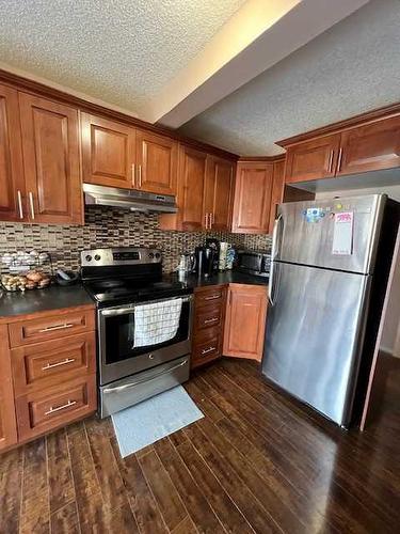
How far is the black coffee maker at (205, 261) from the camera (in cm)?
259.0
